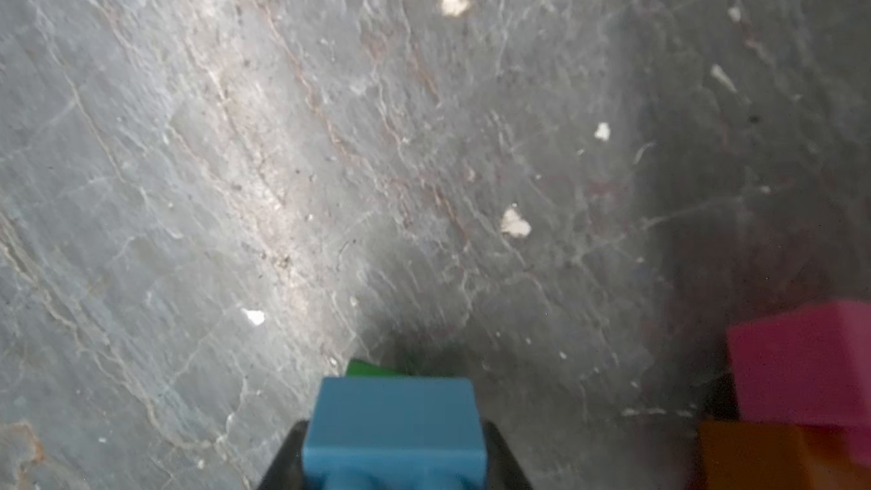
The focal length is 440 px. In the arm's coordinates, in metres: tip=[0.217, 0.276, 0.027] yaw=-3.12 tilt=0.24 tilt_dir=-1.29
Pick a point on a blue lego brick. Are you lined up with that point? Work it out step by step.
Blue lego brick: pixel (395, 459)
Where the gripper would land: (403, 441)
Error right in the picture: about 0.000 m
Error up in the picture: about 0.013 m (measured in the arm's xy plane; from this camera angle, the point appears below the landing spot)
Picture right, in the arm's axes = (cos(yaw), sin(yaw)) = (cos(-3.12), sin(-3.12)) = (-1.000, -0.022)
Picture up, in the arm's axes = (-sin(yaw), cos(yaw)) = (0.022, -1.000)
Move = error right * picture right + error up * picture up = 0.000 * (-1.000, -0.022) + 0.013 * (0.022, -1.000) = (0.000, -0.013) m
Goal = tip + move = (0.217, 0.276) + (0.000, -0.013) = (0.217, 0.263) m
Distance to move = sqrt(0.000^2 + (-0.013)^2) = 0.013 m
Lined up (within 0.02 m)? 0.013 < 0.02, so yes
